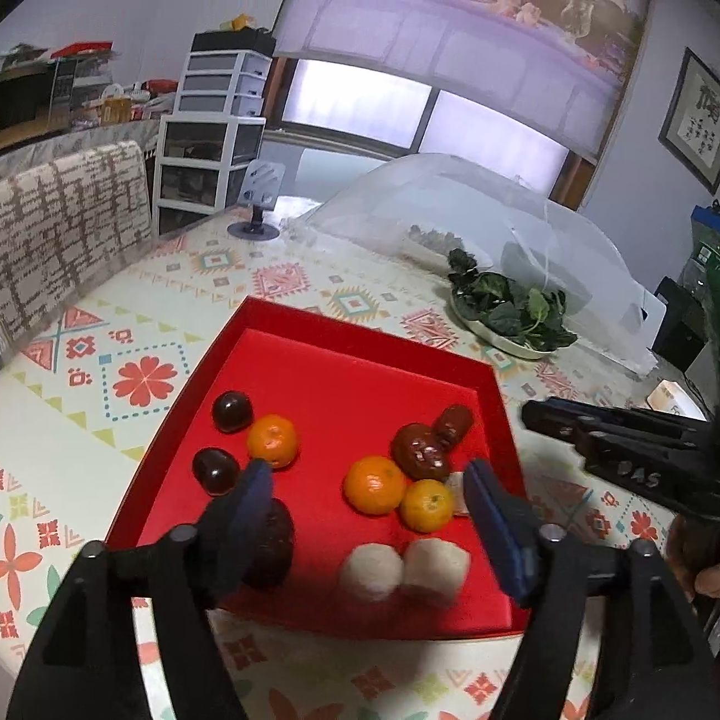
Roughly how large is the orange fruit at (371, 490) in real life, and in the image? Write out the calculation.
Physical size ≈ 3.5 cm
Edge pixels: (360, 512), (390, 459)
Size in pixels = √((390 - 360)² + (512 - 459)²) = 61 px
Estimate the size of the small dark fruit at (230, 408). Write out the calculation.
Physical size ≈ 2.6 cm
Edge pixels: (225, 391), (238, 431)
Size in pixels = √((238 - 225)² + (431 - 391)²) = 42 px
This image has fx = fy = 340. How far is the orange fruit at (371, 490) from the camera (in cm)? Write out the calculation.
Distance from the camera = focal length · physical size / size in pixels = 340 · 3.5 / 61 = 19.5 cm
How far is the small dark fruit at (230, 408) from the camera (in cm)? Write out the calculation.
Distance from the camera = focal length · physical size / size in pixels = 340 · 2.6 / 42 = 21.0 cm
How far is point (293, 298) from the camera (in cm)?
35.4
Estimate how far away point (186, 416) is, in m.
0.19
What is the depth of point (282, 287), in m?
0.37
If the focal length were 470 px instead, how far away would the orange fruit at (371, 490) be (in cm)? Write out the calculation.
Distance from the camera = focal length · physical size / size in pixels = 470 · 3.5 / 61 = 27.0 cm
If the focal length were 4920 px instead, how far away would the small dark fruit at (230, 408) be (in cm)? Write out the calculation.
Distance from the camera = focal length · physical size / size in pixels = 4920 · 2.6 / 42 = 304.6 cm
